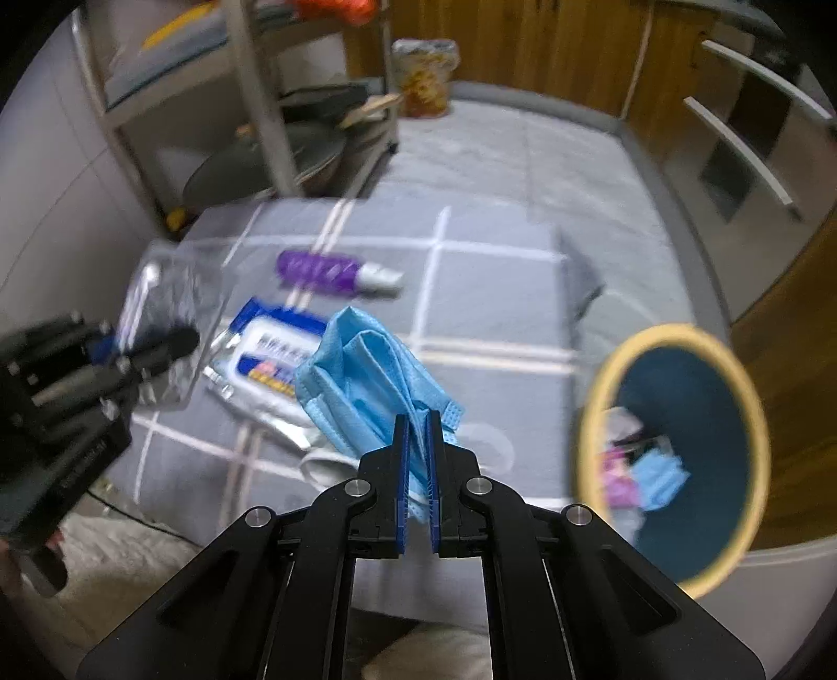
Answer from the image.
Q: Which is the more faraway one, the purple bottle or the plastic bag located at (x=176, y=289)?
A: The purple bottle
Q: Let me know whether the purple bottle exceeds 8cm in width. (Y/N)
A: N
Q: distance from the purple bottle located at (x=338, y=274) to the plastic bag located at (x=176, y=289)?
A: 17.5cm
